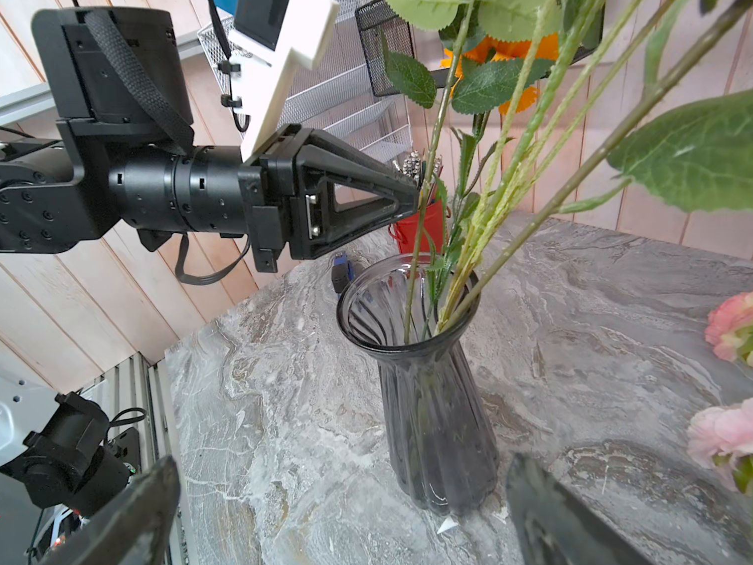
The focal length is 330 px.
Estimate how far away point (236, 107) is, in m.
0.193
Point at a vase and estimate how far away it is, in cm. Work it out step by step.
Position in the image: (442, 449)
Edges: (388, 258), (480, 503)
Span in pixels = sqrt((480 - 388)^2 + (503 - 258)^2) = 262 px
Real span: about 23.1 cm
Distance from the camera = focal length * real span / span in pixels = 330 * 23.1 / 262 = 29.1 cm
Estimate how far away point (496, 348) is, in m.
0.438
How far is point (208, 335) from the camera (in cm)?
67.3
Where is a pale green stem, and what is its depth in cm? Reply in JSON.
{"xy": [466, 21], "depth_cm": 19.6}
